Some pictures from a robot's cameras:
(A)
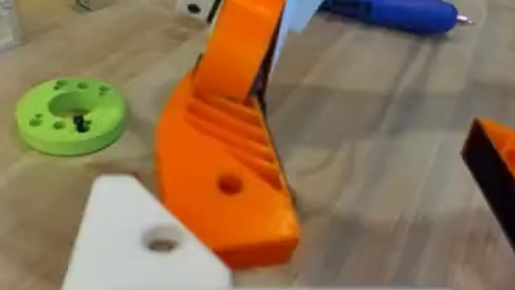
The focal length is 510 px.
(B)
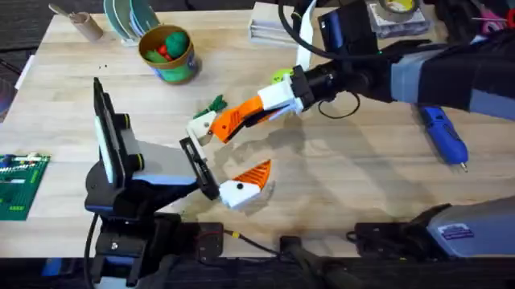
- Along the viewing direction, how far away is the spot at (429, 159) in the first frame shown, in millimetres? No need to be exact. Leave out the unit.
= 450
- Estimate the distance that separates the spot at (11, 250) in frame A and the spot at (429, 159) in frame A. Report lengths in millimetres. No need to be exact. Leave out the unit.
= 338
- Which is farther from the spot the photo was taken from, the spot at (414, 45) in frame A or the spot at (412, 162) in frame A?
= spot at (414, 45) in frame A
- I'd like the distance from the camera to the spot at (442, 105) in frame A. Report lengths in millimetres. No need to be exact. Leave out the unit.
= 515
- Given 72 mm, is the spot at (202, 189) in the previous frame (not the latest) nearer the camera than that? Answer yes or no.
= no
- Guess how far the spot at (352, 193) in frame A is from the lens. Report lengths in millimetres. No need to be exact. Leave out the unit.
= 404
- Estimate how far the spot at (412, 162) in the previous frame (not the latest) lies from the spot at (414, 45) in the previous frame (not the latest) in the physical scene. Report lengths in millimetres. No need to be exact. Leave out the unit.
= 221
